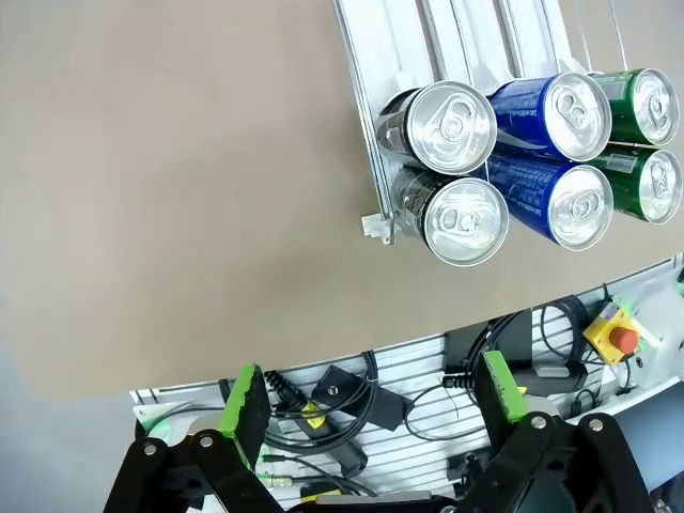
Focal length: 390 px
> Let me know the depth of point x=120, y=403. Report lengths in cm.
roughly 150.4 centimeters
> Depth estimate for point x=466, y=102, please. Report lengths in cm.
roughly 19.0 centimeters
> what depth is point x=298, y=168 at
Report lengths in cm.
roughly 31.8 centimeters
